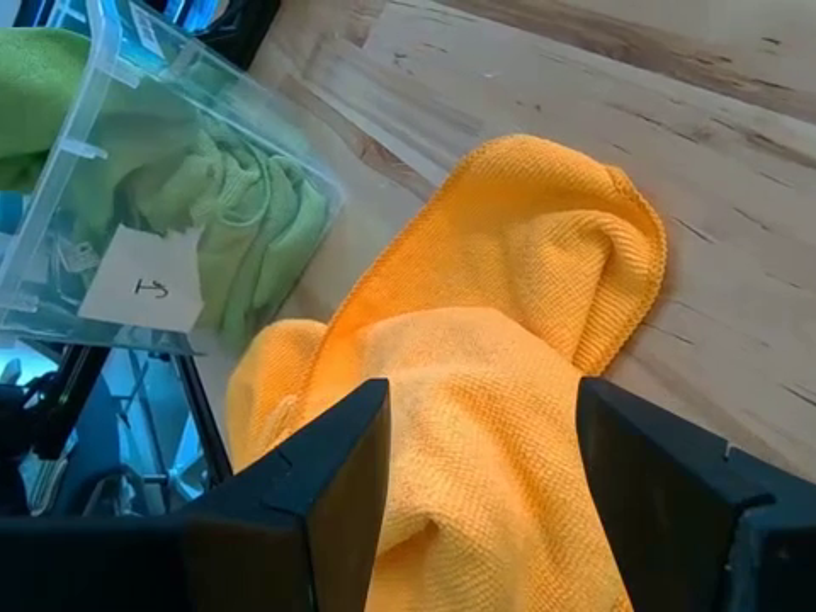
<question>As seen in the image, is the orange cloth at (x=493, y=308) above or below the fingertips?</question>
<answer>In the image, the orange cloth at (x=493, y=308) is above the fingertips.</answer>
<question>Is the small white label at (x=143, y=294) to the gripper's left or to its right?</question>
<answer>Hmm, left.</answer>
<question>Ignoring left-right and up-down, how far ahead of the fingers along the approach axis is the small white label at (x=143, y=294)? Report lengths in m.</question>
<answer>Approximately 0.218 meters.</answer>
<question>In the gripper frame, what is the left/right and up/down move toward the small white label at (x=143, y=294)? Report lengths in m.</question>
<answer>Move 0.190 meters to the left and 0.054 meters down.</answer>
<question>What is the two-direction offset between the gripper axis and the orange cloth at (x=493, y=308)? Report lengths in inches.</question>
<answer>In the tool frame, pointing the fingers straight at the orange cloth at (x=493, y=308) calls for a shift of 0.5 inches to the right and 1.1 inches down.</answer>
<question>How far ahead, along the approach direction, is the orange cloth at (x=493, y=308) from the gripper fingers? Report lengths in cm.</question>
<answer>12.7 centimeters in the pointing direction.</answer>
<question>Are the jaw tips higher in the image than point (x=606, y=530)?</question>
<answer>Yes.</answer>
